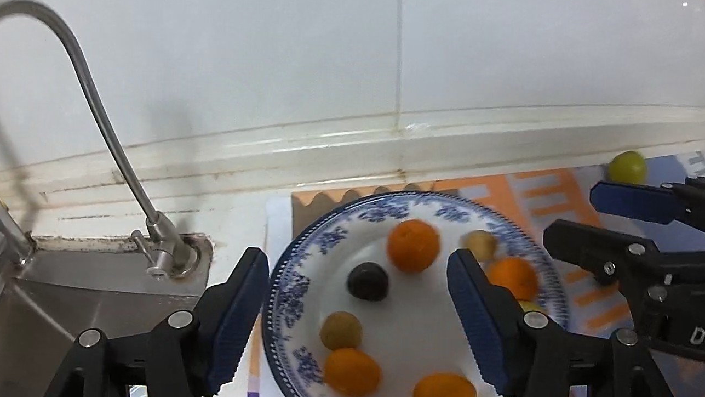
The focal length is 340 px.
### Were the wrist camera rolled upside down about its lens axis, would the green fruit at (628, 167) show up to the left or right of the yellow-green fruit at (341, 328)?
left

### Sweeping the gripper from the image's right edge toward its left edge, which object does it meet first, the green fruit at (628, 167) or the small orange at (414, 244)?
the green fruit

### In top-left-origin pixel coordinates, would checking whether the y of the tap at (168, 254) exceeds the y of the yellow-green fruit at (341, 328) return true?
no

